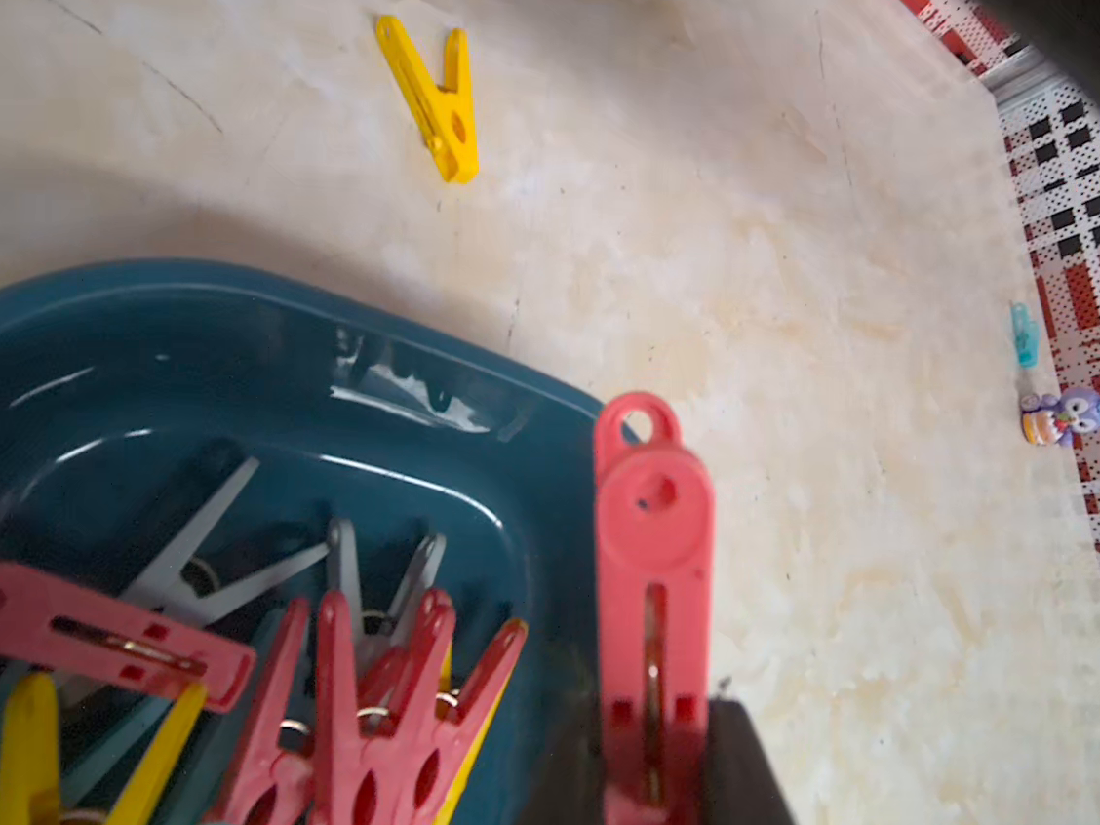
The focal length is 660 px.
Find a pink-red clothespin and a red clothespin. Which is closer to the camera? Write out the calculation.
Pink-red clothespin: pixel (271, 775), depth ~ 13.8 cm
Red clothespin: pixel (654, 507), depth ~ 8.2 cm
Comparison: 8.2 < 13.8
Closer to the camera: red clothespin
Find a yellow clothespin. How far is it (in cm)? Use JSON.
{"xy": [440, 105], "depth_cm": 22.4}
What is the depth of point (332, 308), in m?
0.131
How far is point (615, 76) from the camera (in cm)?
30.8
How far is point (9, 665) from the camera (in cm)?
13.1
